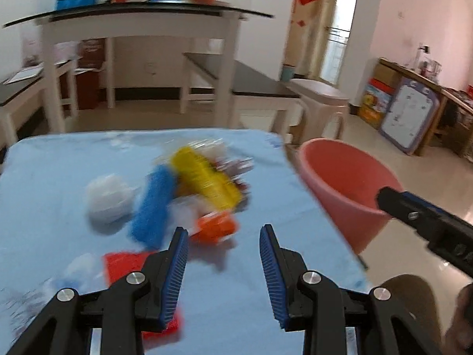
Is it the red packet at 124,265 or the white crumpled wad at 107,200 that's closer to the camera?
red packet

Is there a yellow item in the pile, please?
Yes, there is.

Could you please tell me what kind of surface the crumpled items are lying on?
A light blue tabletop or cloth.

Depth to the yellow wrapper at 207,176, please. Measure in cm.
27.2

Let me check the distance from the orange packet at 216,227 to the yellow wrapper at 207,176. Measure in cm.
6.1

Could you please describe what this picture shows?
A black gripper is held over a light blue surface scattered with crumpled, colourful items, with a reddish tub to the right and tables in the background.

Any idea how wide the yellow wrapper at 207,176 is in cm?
3.4

